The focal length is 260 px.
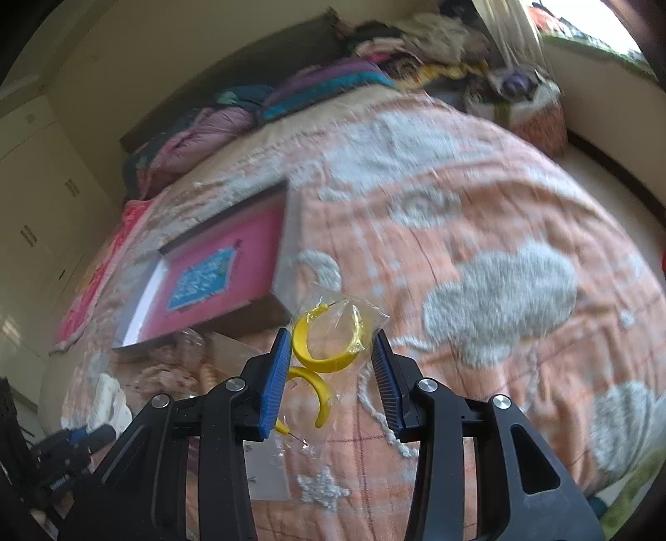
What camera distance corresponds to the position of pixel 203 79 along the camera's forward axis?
1.433m

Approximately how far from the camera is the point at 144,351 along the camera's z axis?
0.245 m

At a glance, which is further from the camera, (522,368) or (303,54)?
(303,54)

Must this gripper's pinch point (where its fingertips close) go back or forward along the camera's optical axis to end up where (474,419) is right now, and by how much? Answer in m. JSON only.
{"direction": "back", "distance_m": 0.069}

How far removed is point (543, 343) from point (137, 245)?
3.097 ft

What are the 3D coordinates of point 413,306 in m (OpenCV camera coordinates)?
(0.063, 0.025, 0.188)

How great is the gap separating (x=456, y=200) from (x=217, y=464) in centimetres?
27.4

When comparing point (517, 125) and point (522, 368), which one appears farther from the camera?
point (517, 125)

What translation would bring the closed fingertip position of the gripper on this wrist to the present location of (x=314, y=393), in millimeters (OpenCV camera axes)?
(-14, 52, 43)

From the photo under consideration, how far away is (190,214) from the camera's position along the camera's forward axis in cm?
55.4

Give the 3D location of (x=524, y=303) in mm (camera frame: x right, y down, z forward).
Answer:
(145, 23, 150)

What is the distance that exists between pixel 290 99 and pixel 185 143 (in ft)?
2.028

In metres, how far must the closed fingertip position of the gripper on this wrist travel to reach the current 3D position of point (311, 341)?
0.011

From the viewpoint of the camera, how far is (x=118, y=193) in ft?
6.661

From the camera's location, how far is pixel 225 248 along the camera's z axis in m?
0.354

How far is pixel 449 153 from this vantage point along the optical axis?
0.981 feet

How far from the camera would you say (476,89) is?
94.6 cm

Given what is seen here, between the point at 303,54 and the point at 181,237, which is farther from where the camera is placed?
the point at 303,54

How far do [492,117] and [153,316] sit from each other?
1.477m

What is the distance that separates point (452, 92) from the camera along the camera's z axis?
1.116 metres

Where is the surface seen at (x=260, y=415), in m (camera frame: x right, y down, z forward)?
(-0.020, 0.041, 0.064)

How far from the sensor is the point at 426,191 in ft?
0.852

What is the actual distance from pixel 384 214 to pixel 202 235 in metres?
0.311

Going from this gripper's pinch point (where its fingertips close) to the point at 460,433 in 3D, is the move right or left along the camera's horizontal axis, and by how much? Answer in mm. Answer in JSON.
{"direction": "right", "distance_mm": 32}

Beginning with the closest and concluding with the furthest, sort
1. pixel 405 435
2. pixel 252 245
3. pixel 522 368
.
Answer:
1. pixel 405 435
2. pixel 522 368
3. pixel 252 245

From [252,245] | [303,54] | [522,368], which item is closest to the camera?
[522,368]

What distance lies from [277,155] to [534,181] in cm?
56.7
